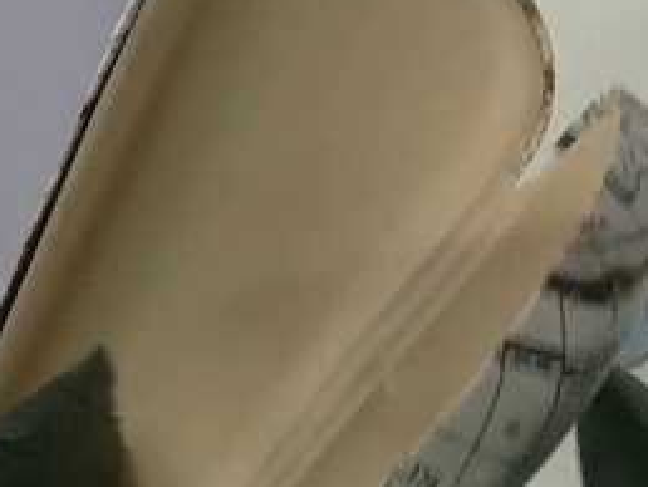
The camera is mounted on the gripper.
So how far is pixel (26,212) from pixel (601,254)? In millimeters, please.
616 mm

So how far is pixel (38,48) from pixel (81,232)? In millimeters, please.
570 mm

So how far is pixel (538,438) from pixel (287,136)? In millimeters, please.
66 mm

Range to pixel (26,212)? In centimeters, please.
66.9 cm

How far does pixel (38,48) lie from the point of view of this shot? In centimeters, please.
68.7 cm

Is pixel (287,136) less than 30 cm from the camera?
yes

